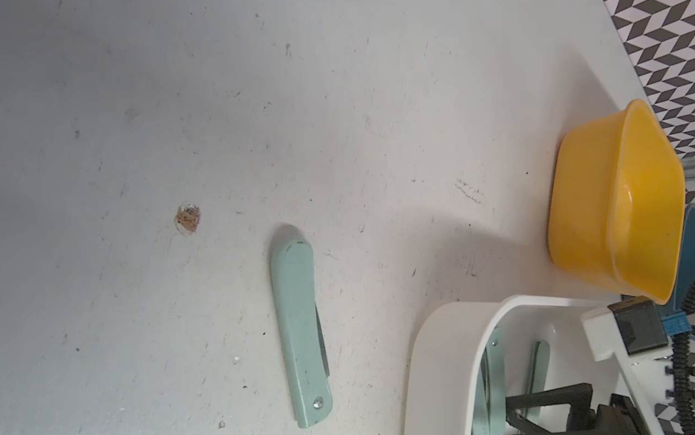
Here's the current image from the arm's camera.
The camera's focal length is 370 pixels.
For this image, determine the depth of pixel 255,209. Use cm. The depth is 20.1 centimetres.
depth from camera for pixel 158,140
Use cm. 17.7 centimetres, roughly.
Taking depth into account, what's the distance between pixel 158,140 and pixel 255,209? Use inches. ~2.0 inches
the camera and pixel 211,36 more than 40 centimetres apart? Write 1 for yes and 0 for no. 0
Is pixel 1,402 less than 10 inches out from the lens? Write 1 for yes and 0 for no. 1
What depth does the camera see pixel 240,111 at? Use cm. Around 20.1 centimetres.
